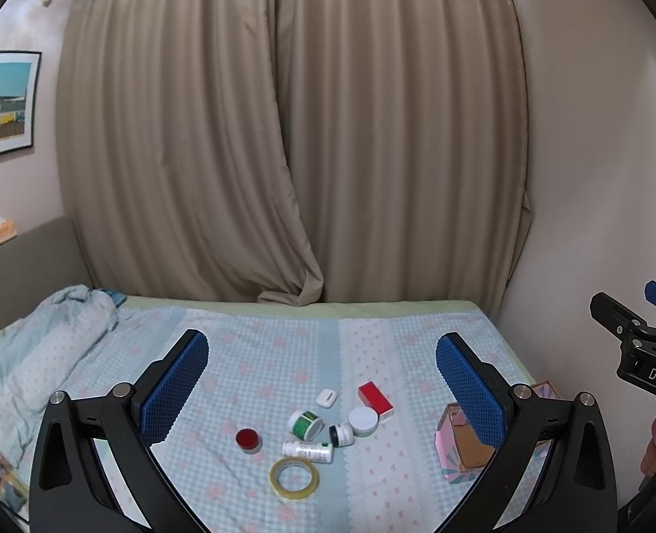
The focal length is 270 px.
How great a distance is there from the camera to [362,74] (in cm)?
77.5

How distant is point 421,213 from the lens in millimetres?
970

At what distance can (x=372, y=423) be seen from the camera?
0.588 metres

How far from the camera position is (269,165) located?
86.7cm

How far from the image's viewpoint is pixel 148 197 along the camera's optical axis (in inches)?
36.25

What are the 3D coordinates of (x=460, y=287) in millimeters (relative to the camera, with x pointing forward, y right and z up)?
(1071, 572, -89)

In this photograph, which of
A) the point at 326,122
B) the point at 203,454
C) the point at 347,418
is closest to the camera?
the point at 203,454

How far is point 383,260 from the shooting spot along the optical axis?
40.32 inches

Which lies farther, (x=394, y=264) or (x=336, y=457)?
(x=394, y=264)

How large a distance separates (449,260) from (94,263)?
5.680 ft

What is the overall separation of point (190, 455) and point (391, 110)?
1.194 meters

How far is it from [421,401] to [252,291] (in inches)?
30.79

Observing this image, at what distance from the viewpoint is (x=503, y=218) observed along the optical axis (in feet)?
3.054

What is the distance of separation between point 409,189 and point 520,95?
2.223 ft

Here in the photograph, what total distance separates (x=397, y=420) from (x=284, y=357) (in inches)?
16.77

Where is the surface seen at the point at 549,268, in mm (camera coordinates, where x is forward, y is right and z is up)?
(774, 837, -6)

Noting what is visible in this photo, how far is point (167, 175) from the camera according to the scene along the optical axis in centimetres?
87.6

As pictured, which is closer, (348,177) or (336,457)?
(336,457)

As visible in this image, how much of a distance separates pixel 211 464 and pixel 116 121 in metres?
1.293

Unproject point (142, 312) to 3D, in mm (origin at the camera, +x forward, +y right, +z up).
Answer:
(1032, -859, -215)

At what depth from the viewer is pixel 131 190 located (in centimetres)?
91.5

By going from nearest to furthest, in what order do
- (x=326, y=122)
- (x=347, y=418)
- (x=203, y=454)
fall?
(x=203, y=454) → (x=347, y=418) → (x=326, y=122)

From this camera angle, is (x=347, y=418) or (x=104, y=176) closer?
(x=347, y=418)
